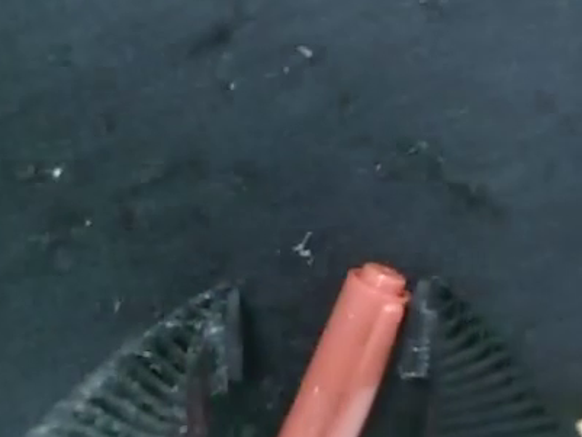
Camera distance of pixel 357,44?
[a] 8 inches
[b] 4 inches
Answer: b
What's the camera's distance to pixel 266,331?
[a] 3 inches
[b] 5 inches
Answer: b
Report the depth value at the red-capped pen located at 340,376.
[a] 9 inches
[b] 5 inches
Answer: b
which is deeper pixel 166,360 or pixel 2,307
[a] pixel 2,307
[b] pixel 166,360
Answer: a
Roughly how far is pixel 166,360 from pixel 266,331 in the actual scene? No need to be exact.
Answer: 1 inch
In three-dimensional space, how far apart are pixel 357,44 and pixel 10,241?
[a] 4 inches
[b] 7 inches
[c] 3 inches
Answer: c
